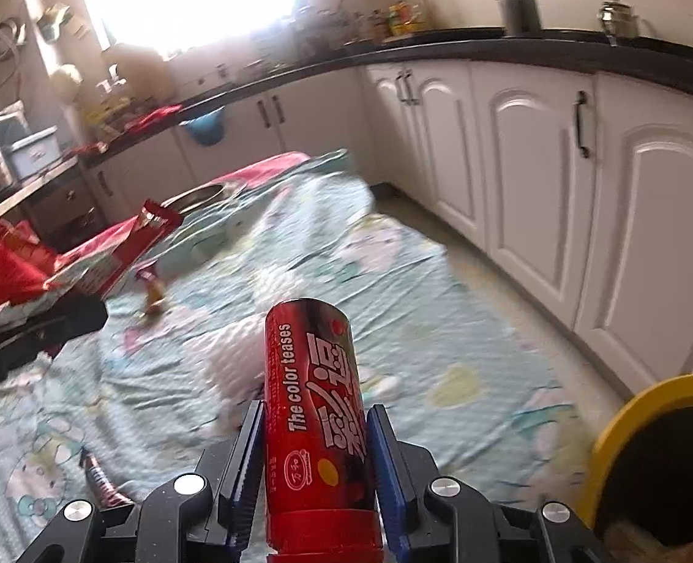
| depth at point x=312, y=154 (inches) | 63.9 |
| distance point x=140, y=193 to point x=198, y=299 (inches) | 55.0 |
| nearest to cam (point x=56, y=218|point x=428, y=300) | point x=428, y=300 |
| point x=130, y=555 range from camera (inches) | 2.2 |
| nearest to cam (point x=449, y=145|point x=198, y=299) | point x=198, y=299 |
